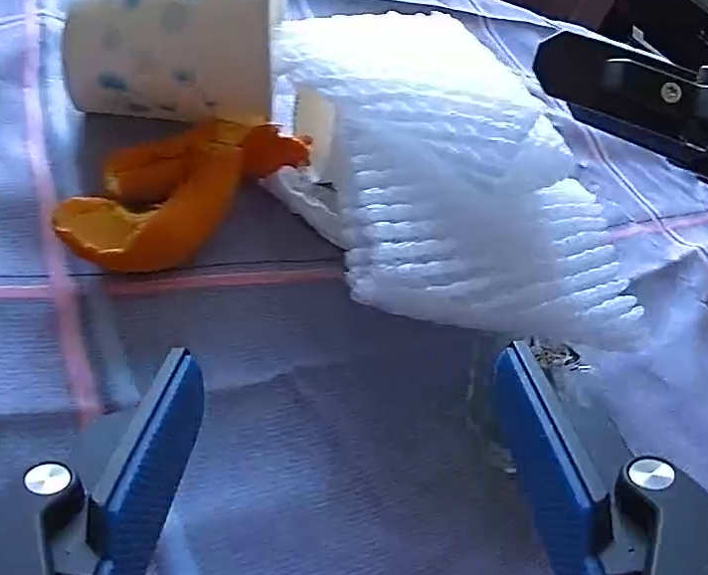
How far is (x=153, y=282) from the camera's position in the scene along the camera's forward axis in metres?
0.187

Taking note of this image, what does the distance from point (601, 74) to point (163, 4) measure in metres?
0.139

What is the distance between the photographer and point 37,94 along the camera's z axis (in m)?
0.216

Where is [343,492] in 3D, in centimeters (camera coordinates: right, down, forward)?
(-0.3, 5.8, 16.7)

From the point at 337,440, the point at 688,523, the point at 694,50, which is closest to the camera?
the point at 688,523

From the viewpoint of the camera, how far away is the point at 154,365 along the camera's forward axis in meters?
0.168

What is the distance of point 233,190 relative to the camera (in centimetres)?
20.2

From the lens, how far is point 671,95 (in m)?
0.132

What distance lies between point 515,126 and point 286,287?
0.093 m

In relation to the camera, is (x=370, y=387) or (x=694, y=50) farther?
(x=694, y=50)

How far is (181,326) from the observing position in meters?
0.180

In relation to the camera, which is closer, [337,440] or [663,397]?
[337,440]

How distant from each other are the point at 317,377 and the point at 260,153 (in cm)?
8.5

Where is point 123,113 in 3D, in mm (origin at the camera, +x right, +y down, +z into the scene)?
(-90, -66, 221)

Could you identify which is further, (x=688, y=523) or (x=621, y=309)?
(x=621, y=309)

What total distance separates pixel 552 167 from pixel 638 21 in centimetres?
159.2

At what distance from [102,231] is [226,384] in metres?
0.056

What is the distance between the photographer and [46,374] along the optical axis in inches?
5.96

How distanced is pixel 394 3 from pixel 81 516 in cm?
40.4

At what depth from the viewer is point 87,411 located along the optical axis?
15.0 centimetres

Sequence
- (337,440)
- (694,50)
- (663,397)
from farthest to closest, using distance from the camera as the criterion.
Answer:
(694,50), (663,397), (337,440)

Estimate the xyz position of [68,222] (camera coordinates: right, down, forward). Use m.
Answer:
(-0.079, -0.016, 0.156)

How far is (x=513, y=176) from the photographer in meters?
0.189
